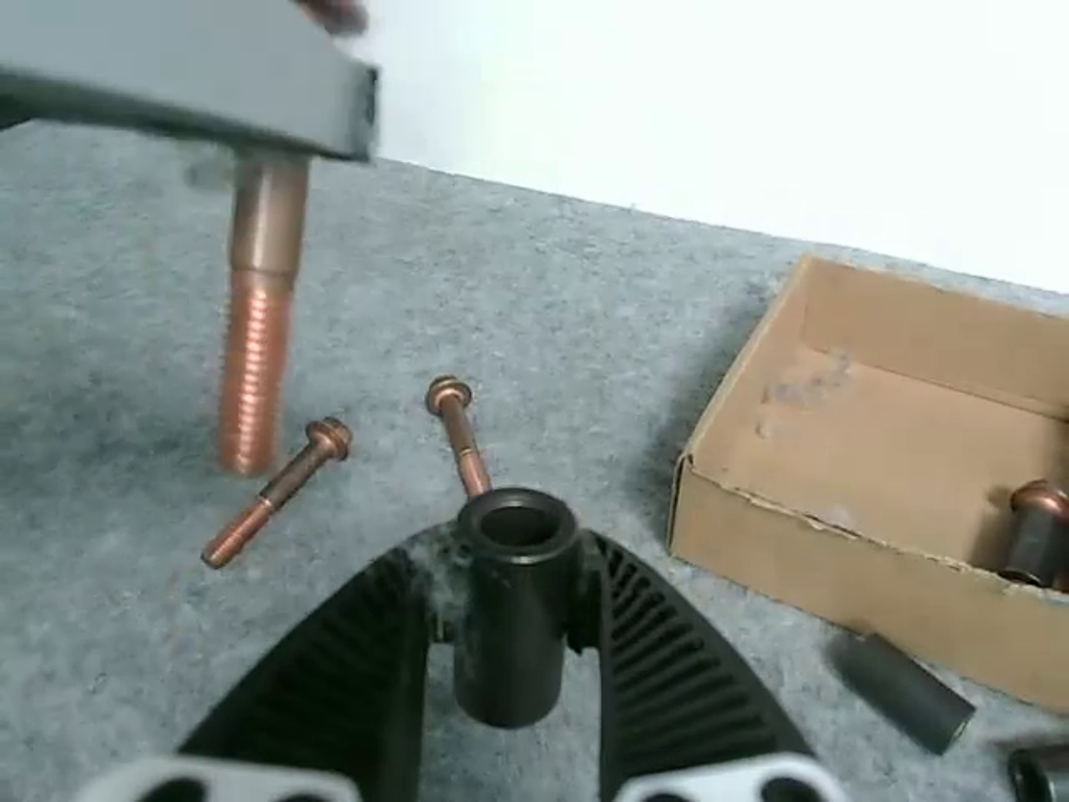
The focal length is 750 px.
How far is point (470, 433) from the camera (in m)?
0.321
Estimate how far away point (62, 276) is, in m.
0.444
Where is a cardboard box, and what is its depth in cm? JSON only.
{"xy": [862, 443], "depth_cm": 32.4}
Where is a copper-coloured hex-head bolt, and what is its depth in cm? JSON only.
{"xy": [328, 435], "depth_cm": 31.7}
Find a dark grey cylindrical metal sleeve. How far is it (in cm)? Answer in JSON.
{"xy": [881, 672], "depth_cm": 23.0}
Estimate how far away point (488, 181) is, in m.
0.544
